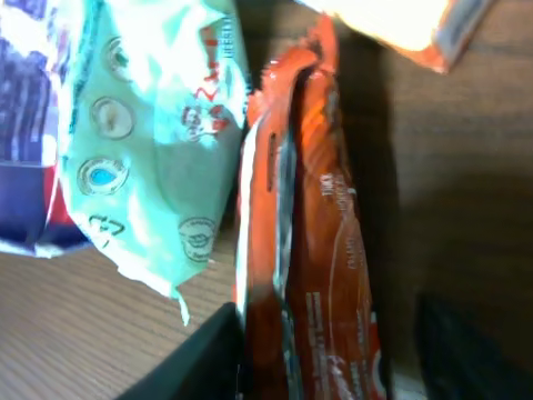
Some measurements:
the green packet left-right relation to gripper: left
offset from gripper axis to the orange foil-wrapped snack bar located at column 303, row 292: 0 cm to the left and 2 cm up
the green packet vertical displacement from TCP boresight, wrist camera: 4 cm up
the green packet camera range: 11 cm
the orange foil-wrapped snack bar located at column 303, row 292 depth value: 8 cm
